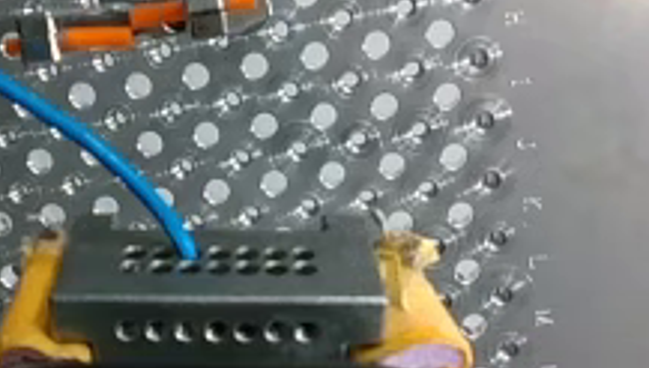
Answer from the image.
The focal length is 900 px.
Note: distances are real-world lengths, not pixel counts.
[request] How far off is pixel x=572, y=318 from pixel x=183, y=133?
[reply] 16.0 cm
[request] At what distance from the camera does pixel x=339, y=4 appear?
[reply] 32.1 cm
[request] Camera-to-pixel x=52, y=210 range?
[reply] 32.1 cm
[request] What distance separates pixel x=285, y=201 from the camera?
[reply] 33.6 cm
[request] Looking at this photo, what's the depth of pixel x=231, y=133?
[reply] 33.1 cm
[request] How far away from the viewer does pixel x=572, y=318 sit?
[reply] 34.6 cm
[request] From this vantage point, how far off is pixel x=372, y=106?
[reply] 32.8 cm
